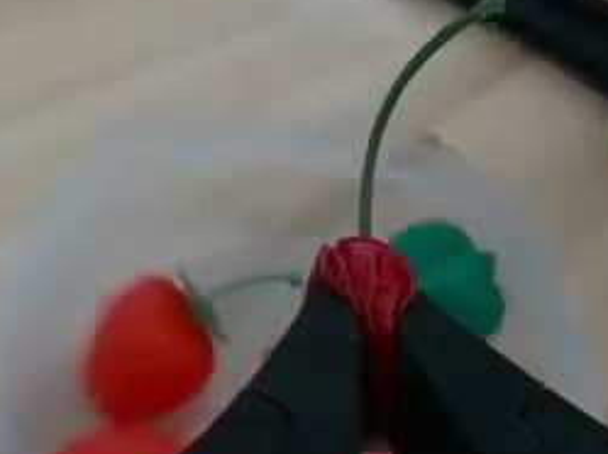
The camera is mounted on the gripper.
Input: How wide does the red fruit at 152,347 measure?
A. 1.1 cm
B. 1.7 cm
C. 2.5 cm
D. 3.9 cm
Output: D
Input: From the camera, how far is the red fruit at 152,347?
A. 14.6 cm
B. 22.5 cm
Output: B
